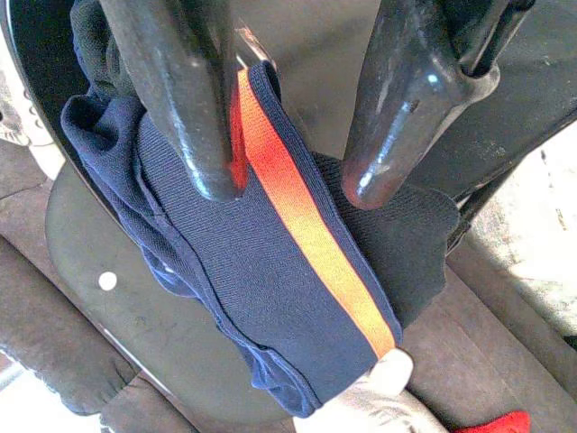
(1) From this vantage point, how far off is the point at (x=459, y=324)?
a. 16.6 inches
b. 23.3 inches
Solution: b.
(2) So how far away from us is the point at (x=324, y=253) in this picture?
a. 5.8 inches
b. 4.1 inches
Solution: a.
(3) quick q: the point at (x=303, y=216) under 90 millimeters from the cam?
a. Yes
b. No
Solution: b.
